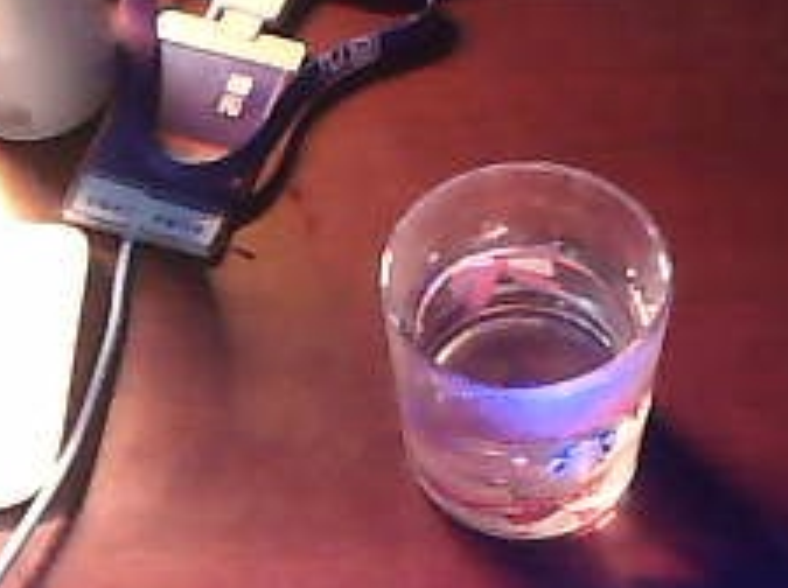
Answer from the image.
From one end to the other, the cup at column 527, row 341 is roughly 115mm.
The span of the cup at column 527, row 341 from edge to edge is 74mm.
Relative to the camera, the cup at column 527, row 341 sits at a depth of 468mm.
